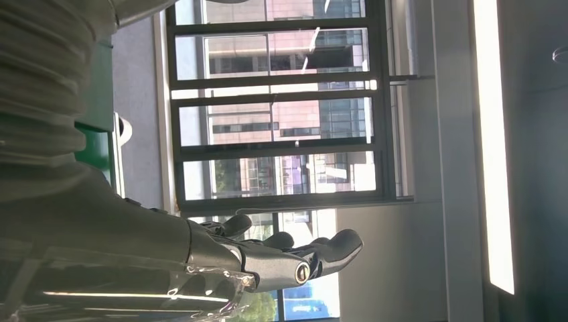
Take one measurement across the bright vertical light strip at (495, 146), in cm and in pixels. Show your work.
Actual span ≈ 9.8 cm
Edge pixels: (481, 147), (505, 146)
Span in pixels = √((505 - 481)² + (147 - 146)²) = 24 px
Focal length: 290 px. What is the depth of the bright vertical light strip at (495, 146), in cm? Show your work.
Distance = focal length × actual span / span in pixels = 290 × 9.8 / 24 = 118.4 cm
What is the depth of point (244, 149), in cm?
215.3
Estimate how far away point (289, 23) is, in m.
2.131
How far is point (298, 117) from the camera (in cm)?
214.0
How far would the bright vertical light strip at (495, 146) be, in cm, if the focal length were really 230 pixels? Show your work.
Distance = focal length × actual span / span in pixels = 230 × 9.8 / 24 = 93.9 cm
